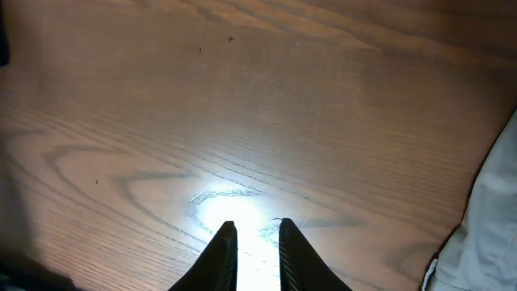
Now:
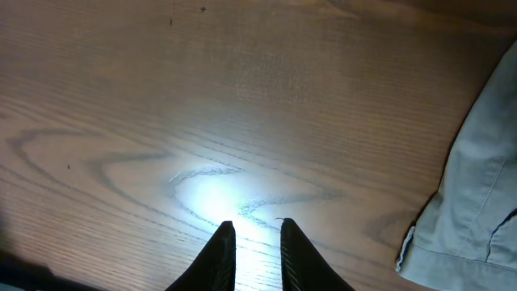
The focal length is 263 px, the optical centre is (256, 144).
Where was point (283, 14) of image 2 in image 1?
[307, 45]
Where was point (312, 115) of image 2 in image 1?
[332, 142]
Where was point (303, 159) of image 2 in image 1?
[323, 185]
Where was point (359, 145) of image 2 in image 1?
[380, 174]
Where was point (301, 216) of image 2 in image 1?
[319, 241]
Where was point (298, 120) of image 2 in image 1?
[319, 146]
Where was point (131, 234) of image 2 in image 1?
[151, 250]
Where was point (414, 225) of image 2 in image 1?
[437, 257]
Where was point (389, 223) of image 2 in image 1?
[410, 254]
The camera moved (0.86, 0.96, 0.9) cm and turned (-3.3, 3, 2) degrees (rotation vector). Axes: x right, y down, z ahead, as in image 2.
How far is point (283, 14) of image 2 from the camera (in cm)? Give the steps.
Match in image 1: (307, 45)
Lens distortion: small
With the camera's turn undone = (307, 45) rotated by (3.3, -3, -2) degrees = (290, 27)
Parallax in y = 27 - 14 = 13 px
Pixels from centre = 27 - 144 = -117 px
Depth = (focal length * move down - pixels from centre * move ahead) / parallax = (263 * 0.96 - (-117) * 0.9) / 13 = (252.48 - (-105.3)) / 13 = 357.78 / 13 = 27.5 cm
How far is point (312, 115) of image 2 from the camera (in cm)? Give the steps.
Match in image 1: (332, 142)
Lens distortion: small
With the camera's turn undone = (332, 142) rotated by (3.3, -3, -2) degrees = (317, 125)
Parallax in y = 125 - 115 = 10 px
Pixels from centre = 125 - 144 = -19 px
Depth = (focal length * move down - pixels from centre * move ahead) / parallax = (263 * 0.96 - (-19) * 0.9) / 10 = (252.48 - (-17.1)) / 10 = 269.58 / 10 = 27.0 cm
